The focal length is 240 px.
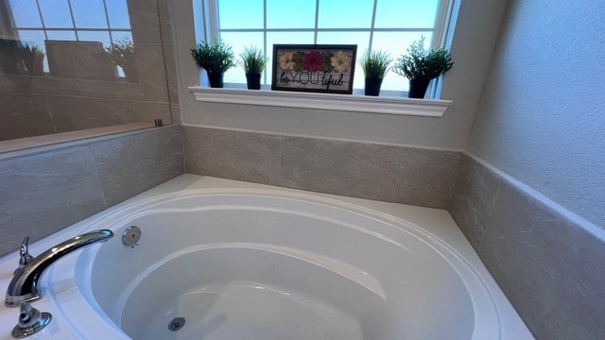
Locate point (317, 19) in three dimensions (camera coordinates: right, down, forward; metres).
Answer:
(0.07, -0.76, 1.22)

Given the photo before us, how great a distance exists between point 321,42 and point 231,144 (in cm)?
73

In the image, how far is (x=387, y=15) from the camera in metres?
1.14

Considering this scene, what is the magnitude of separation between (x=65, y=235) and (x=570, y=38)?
160 centimetres

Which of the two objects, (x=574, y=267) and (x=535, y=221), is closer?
(x=574, y=267)

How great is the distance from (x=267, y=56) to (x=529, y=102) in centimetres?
113

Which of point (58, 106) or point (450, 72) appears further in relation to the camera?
point (58, 106)

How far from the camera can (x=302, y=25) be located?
4.10 feet

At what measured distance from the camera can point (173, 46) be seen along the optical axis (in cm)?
128

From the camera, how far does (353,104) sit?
1132mm

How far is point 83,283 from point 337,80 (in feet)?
3.99

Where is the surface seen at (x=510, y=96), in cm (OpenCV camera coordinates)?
(69, -24, 79)

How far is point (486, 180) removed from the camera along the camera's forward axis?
2.83 feet

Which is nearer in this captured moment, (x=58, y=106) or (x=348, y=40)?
(x=348, y=40)

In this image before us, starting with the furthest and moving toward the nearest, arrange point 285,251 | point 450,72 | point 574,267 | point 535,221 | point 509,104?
1. point 285,251
2. point 450,72
3. point 509,104
4. point 535,221
5. point 574,267

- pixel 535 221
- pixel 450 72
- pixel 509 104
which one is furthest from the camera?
pixel 450 72

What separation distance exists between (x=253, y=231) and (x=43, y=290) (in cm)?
76

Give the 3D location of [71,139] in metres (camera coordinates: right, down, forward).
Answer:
(-0.92, -0.12, 0.95)

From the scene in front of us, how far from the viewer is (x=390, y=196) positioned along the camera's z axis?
122 cm

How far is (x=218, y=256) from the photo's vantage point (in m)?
1.23

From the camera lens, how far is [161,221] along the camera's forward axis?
1128mm

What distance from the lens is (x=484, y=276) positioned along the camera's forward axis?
76 cm

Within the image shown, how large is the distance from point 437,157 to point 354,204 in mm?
442
